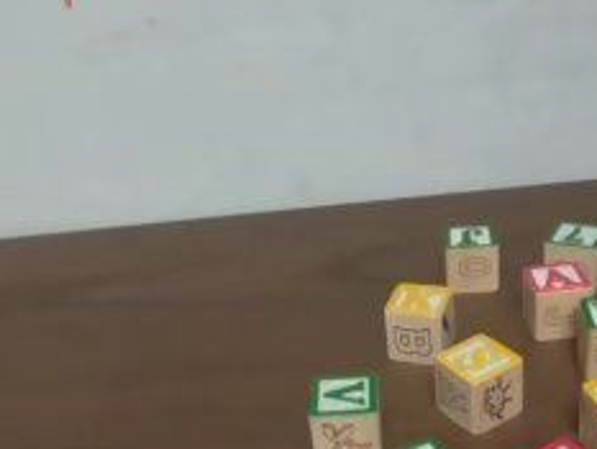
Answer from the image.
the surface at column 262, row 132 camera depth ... 61 cm.
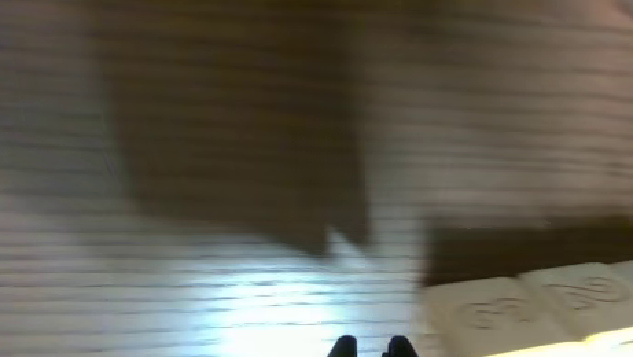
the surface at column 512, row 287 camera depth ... 12 cm.
